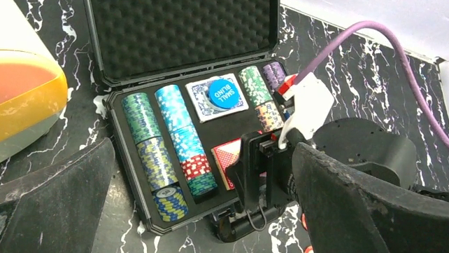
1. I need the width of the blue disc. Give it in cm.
I'd estimate 5.1cm.
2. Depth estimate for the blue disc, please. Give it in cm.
Maybe 47.0cm.
